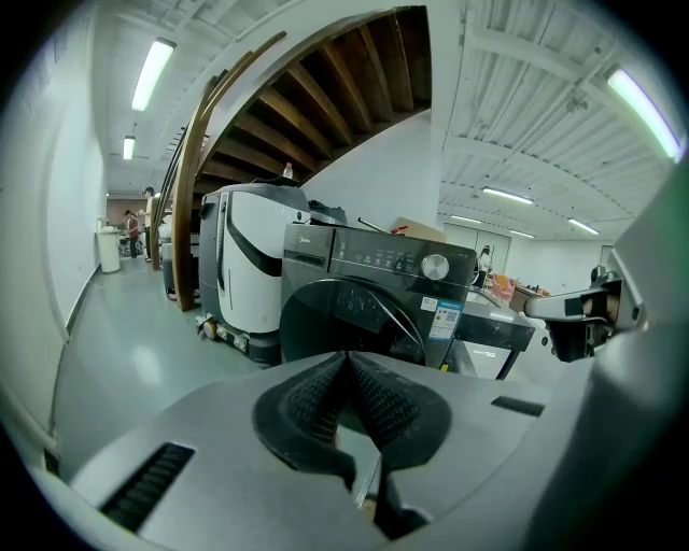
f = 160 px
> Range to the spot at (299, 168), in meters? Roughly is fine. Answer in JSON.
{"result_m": 1.87}
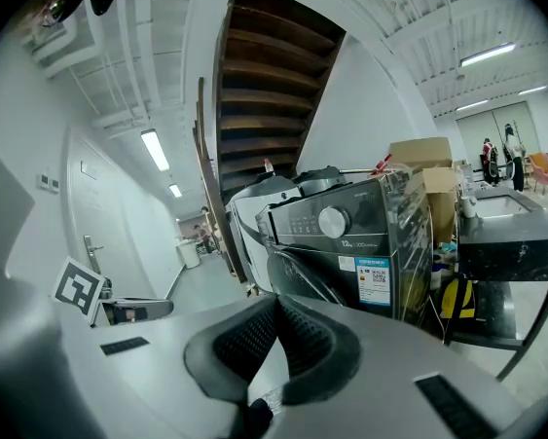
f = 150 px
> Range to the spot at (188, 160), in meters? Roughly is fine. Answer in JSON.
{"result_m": 3.15}
